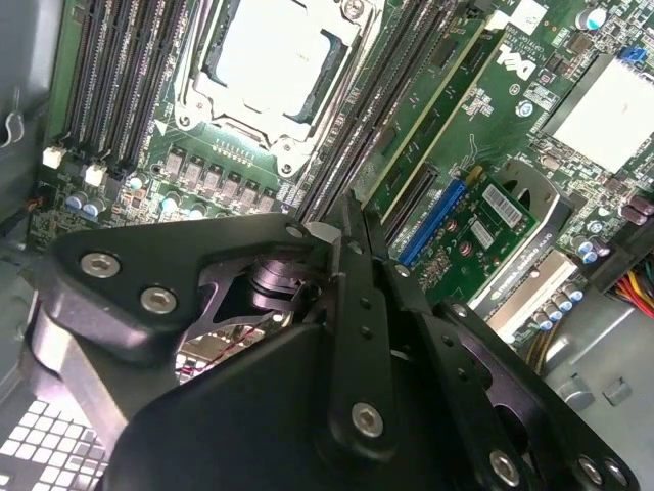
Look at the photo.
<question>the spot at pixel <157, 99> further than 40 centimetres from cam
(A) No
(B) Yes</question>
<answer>(A)</answer>
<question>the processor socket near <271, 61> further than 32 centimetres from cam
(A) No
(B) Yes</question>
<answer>(A)</answer>
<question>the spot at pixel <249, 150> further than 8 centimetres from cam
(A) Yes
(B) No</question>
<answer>(A)</answer>
